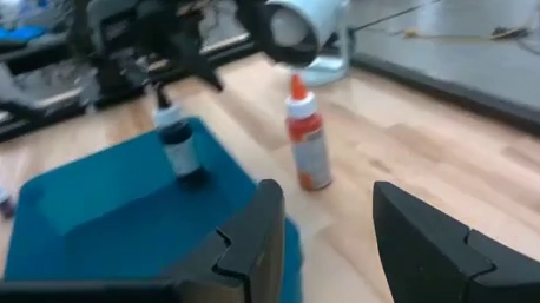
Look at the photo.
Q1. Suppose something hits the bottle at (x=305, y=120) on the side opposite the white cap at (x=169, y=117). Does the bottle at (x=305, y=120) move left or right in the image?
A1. Left

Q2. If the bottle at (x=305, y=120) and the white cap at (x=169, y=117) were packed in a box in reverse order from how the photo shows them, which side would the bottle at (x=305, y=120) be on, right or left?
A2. Left

